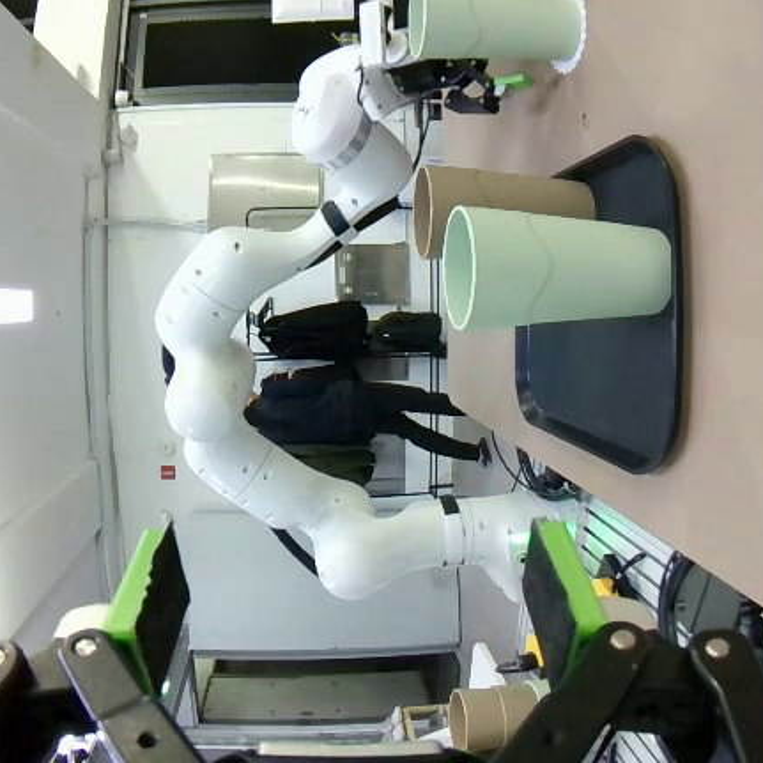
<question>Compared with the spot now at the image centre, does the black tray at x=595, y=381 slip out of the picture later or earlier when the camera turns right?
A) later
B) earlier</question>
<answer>A</answer>
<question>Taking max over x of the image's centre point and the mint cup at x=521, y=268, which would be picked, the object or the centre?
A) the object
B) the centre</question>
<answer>A</answer>
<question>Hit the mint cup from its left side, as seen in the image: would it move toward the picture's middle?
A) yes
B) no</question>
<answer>B</answer>
